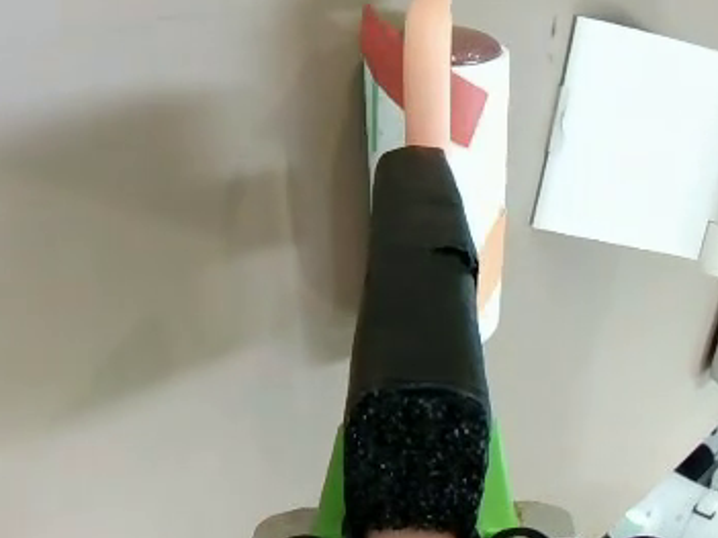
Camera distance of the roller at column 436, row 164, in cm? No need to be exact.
It's roughly 15 centimeters from the lens.
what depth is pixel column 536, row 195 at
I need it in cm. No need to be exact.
Its depth is about 34 centimeters.
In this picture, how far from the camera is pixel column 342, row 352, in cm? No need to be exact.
27 centimeters, roughly.
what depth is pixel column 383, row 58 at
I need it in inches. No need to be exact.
8 inches or so.
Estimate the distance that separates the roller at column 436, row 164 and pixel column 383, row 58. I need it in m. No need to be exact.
The distance is about 0.07 meters.
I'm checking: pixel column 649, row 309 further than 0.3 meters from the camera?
yes
